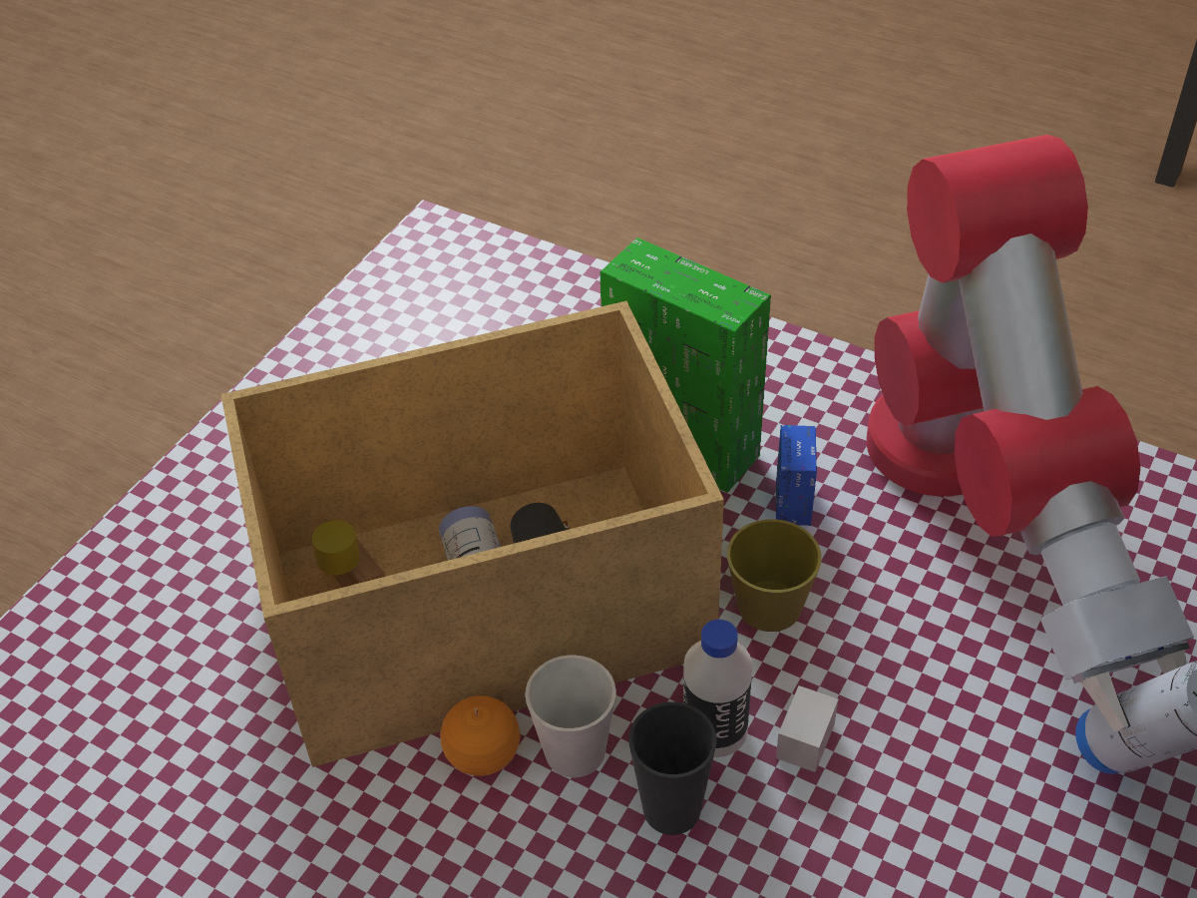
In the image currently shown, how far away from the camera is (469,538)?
1423 mm

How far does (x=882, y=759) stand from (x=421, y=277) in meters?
0.806

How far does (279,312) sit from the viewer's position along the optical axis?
3.159m

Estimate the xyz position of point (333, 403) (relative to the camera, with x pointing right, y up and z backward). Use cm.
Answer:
(-24.2, 4.1, -136.6)

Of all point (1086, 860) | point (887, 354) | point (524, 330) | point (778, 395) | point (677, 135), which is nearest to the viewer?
point (1086, 860)

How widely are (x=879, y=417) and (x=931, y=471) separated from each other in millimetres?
87

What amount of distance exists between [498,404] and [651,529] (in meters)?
0.269

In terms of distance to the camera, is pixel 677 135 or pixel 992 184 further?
pixel 677 135

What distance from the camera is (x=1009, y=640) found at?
1390mm

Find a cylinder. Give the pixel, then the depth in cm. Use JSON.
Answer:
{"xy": [335, 547], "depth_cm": 135.9}

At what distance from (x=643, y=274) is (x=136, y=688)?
611 mm

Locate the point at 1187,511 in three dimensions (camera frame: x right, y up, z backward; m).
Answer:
(0.587, -0.062, -1.489)

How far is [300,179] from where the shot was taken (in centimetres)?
347.7

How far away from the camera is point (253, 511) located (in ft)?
4.054

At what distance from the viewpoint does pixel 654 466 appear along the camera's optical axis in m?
1.406

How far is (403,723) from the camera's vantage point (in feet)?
4.317

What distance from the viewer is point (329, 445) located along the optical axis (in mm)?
1402
